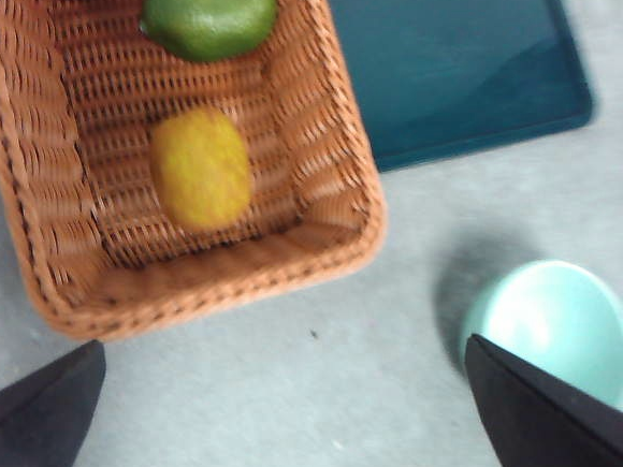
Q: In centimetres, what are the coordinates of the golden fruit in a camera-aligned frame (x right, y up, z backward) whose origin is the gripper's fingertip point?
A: (-4.8, 6.5, -14.5)
